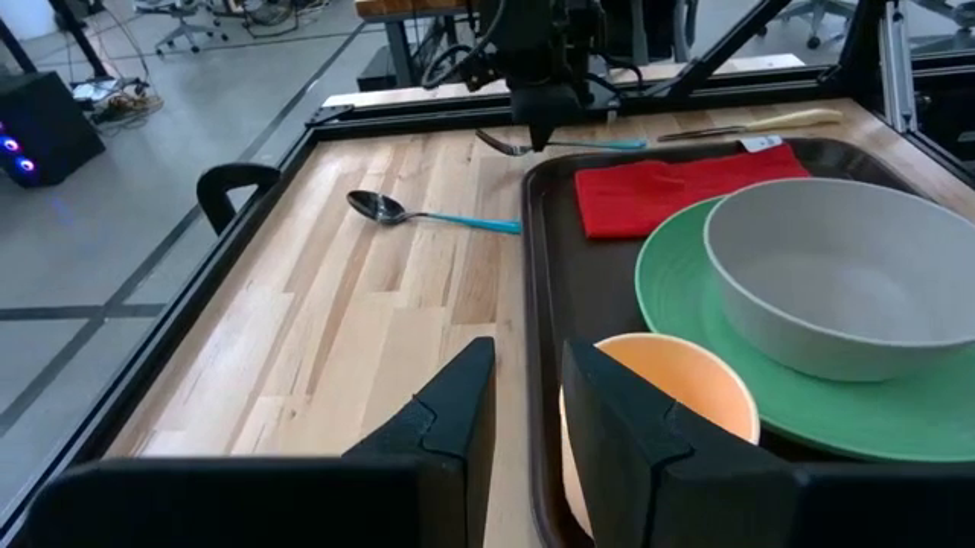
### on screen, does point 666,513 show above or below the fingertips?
below

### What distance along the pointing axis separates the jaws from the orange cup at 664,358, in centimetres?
13.1 cm

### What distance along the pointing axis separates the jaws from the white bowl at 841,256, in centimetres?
26.9 cm

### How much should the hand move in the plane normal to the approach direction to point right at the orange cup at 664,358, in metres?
right 0.080 m and down 0.071 m

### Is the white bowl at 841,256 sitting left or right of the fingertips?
right

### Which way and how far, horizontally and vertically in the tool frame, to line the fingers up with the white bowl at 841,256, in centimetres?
right 26.2 cm and down 5.8 cm

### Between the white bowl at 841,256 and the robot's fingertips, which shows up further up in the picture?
the white bowl at 841,256

